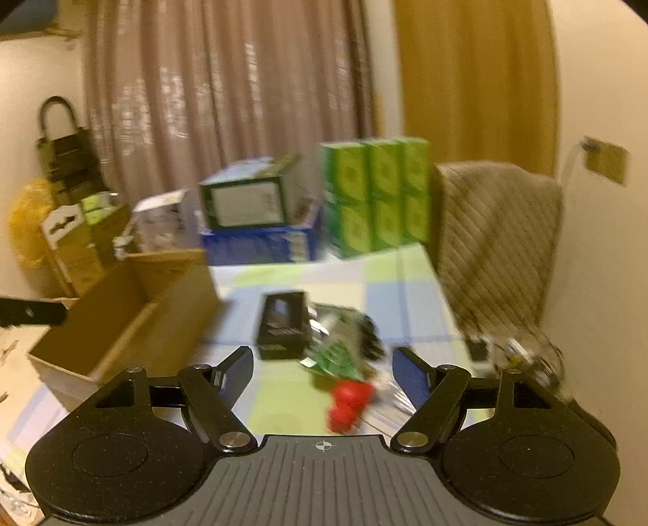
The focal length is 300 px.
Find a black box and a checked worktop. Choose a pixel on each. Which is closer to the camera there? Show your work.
Black box: pixel (283, 328), depth ≈ 45.8 cm
Checked worktop: pixel (388, 275), depth ≈ 63.7 cm
Comparison: 45.8 < 63.7
Answer: black box
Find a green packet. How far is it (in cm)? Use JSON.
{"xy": [335, 356], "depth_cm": 39.6}
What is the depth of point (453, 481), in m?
0.042
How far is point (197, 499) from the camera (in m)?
0.038
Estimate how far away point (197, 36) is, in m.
1.161
